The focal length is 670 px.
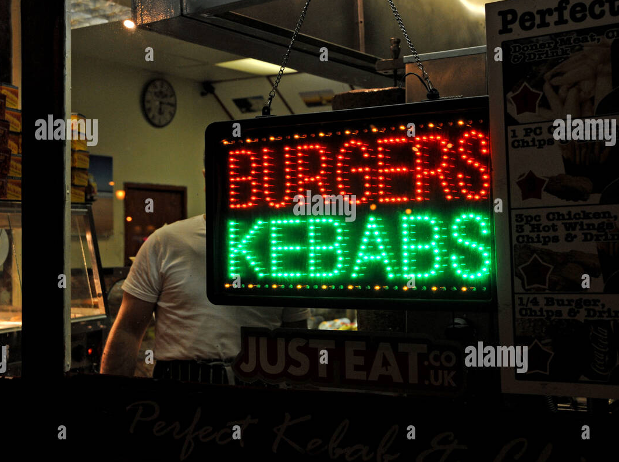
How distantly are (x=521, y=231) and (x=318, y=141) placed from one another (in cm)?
55

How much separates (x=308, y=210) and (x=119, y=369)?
1383 millimetres

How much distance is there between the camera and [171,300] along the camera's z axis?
8.34 feet

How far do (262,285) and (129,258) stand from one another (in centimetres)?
522

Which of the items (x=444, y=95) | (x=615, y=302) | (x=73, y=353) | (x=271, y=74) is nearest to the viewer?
(x=615, y=302)

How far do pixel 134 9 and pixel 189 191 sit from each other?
5.29 meters

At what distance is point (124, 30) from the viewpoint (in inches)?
129

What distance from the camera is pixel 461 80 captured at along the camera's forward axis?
205cm

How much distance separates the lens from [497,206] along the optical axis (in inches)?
59.3

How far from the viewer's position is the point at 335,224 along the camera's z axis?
5.44 feet

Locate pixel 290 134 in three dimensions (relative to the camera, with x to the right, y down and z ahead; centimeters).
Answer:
(-5, -25, 173)

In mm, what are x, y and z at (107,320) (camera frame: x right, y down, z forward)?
(-1192, 532, 4016)

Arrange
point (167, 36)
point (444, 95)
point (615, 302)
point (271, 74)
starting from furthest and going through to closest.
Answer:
point (271, 74) → point (167, 36) → point (444, 95) → point (615, 302)

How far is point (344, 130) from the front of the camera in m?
1.67

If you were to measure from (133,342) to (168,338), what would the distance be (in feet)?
0.87

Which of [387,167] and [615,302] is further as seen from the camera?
[387,167]

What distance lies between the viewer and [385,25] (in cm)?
335

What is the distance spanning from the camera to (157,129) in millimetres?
7701

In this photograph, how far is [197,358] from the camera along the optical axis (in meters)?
2.34

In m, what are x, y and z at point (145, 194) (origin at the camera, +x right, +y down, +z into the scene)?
(-1.90, -0.43, 7.85)

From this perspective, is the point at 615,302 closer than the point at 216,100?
Yes

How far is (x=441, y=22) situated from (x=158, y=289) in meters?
1.74

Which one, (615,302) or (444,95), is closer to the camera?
(615,302)
